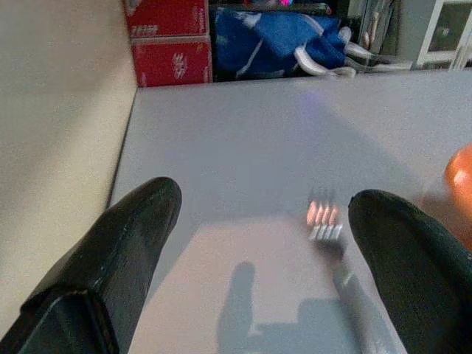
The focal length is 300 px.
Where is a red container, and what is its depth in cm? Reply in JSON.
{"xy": [178, 60], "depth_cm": 60.4}
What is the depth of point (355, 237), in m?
0.101
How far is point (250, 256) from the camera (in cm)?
24.9
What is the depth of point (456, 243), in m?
0.067
